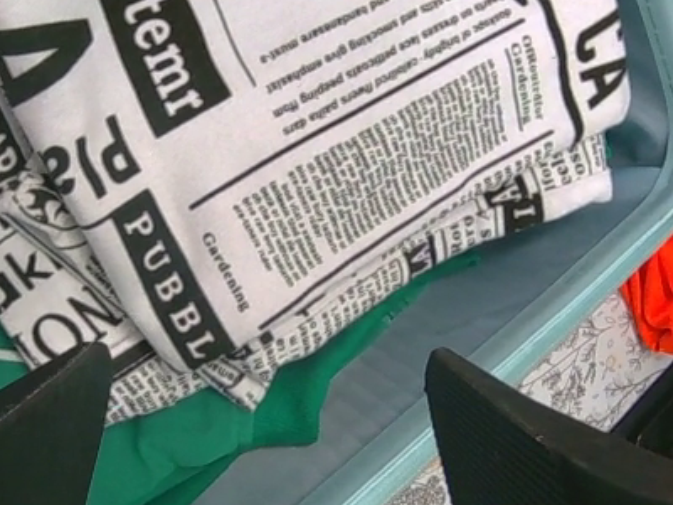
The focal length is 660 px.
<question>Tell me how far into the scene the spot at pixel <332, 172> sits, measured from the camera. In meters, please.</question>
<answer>about 0.250 meters</answer>
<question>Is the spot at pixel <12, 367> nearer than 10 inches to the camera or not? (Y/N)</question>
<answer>Y</answer>
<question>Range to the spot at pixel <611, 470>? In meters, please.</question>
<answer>about 0.081 meters</answer>
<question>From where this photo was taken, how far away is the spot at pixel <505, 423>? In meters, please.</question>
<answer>about 0.101 meters</answer>
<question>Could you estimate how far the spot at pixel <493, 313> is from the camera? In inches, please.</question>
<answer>about 11.9 inches</answer>
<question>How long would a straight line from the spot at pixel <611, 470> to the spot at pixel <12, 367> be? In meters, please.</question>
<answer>about 0.202 meters</answer>
